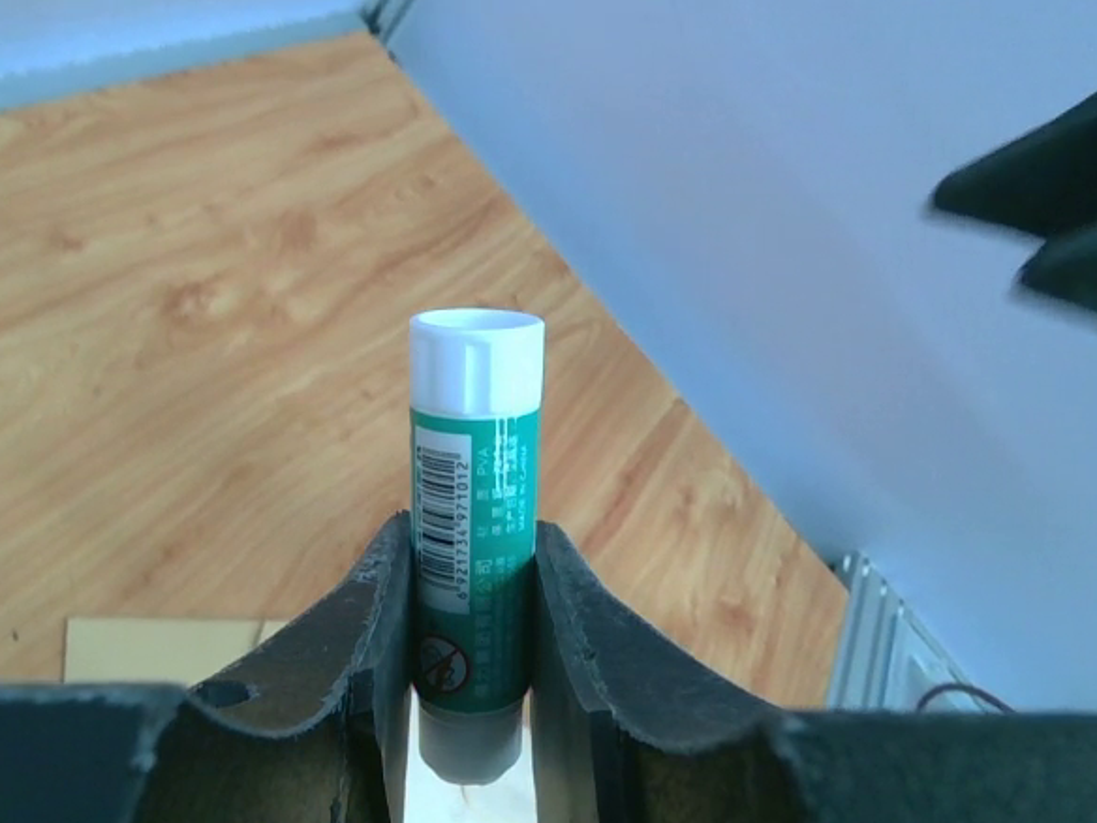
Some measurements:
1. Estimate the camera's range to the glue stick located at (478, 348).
10.8 cm.
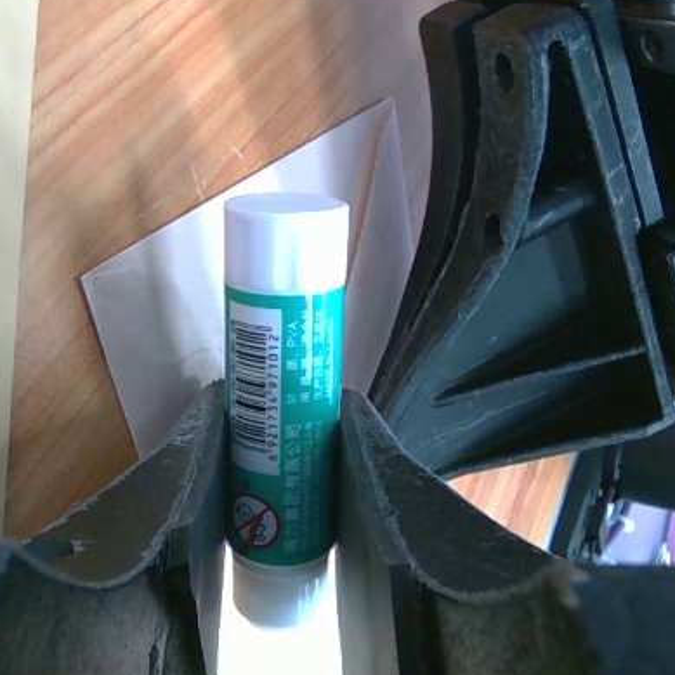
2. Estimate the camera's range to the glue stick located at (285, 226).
10.8 cm.
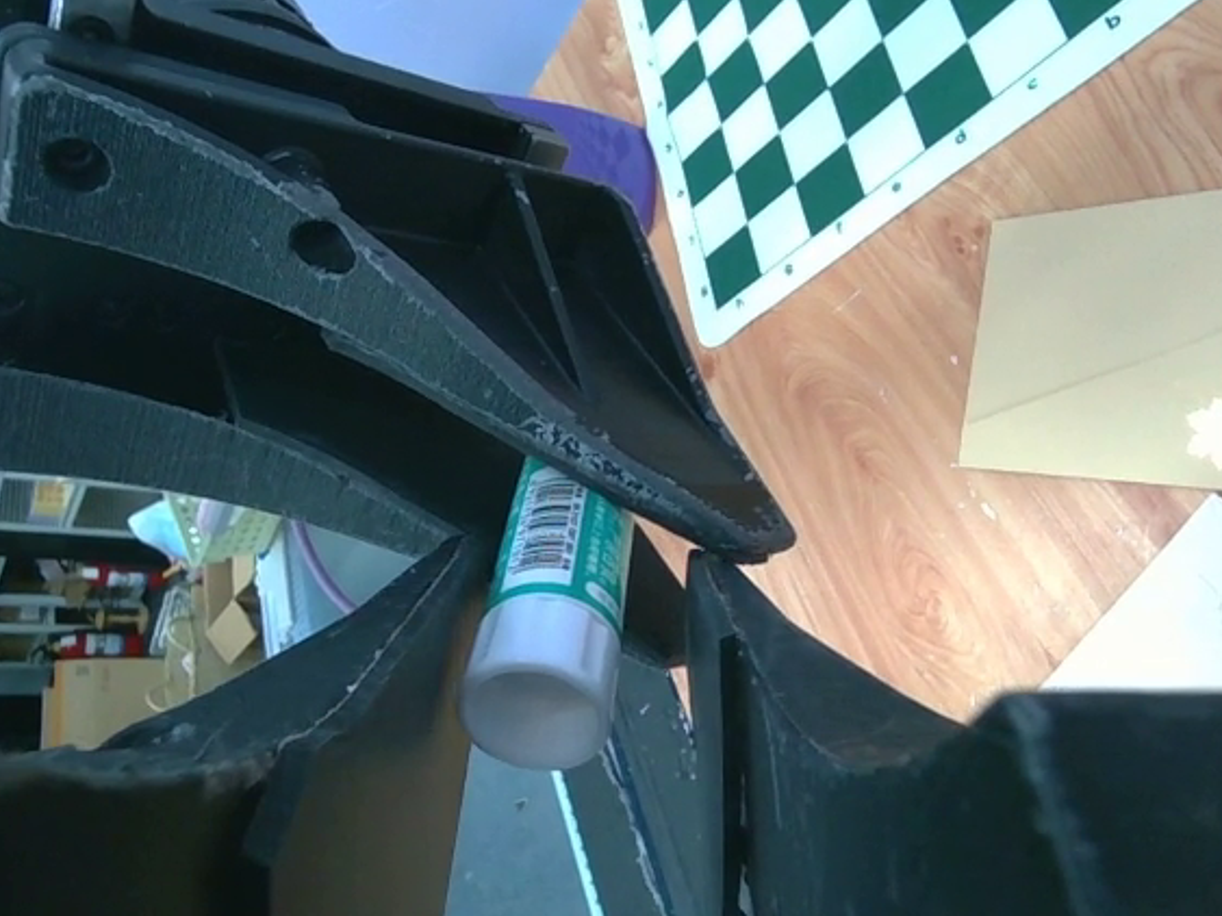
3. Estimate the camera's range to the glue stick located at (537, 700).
11.2 cm.
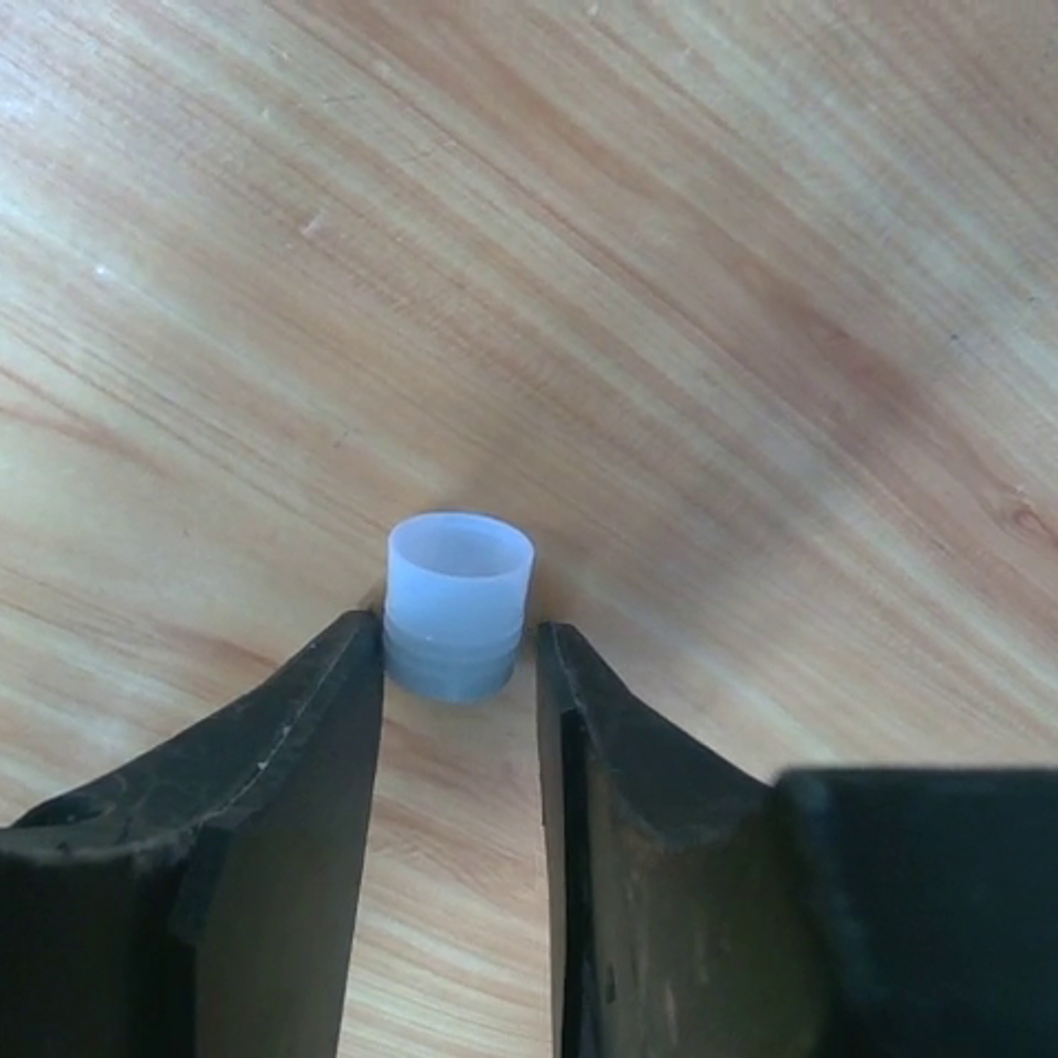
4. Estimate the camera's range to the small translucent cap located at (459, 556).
13.7 cm.
